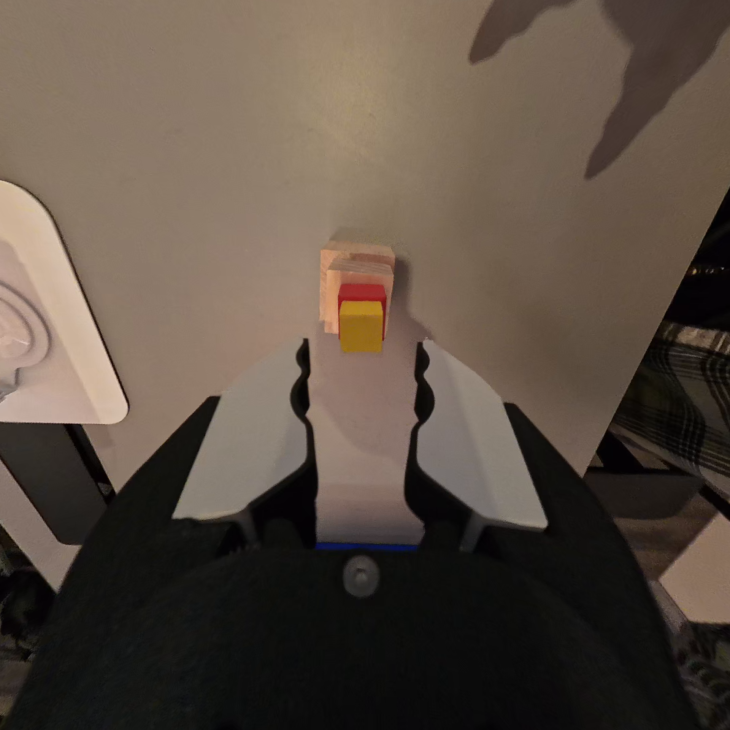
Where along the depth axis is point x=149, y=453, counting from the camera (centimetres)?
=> It's 35.7 centimetres away.
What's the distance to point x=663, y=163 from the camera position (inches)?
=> The camera is 8.8 inches from point x=663, y=163.
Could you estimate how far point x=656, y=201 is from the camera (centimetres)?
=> Somewhere near 23.4 centimetres.
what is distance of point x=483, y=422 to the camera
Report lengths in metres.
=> Around 0.085 metres.
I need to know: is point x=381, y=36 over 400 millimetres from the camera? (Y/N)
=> N
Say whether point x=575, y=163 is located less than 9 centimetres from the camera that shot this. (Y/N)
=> N
